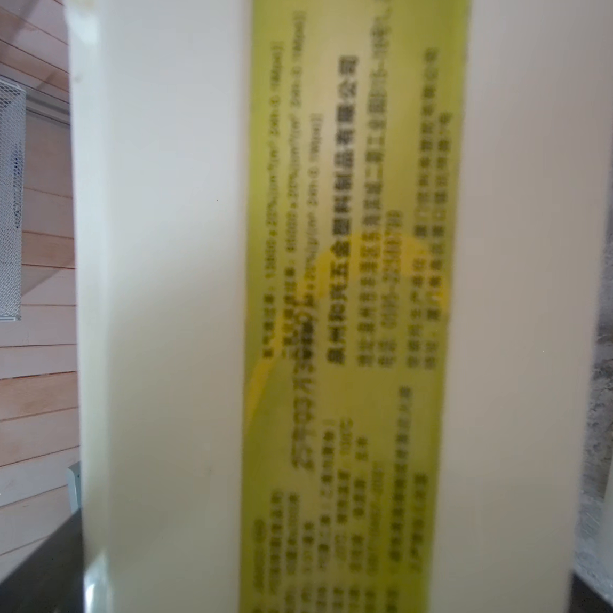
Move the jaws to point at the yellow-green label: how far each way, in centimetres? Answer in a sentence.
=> The alignment correction needed for the yellow-green label in the gripper frame is 0.9cm right and 9.5cm up.
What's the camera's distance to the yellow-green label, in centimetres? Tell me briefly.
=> The depth of the yellow-green label is 5.0cm.
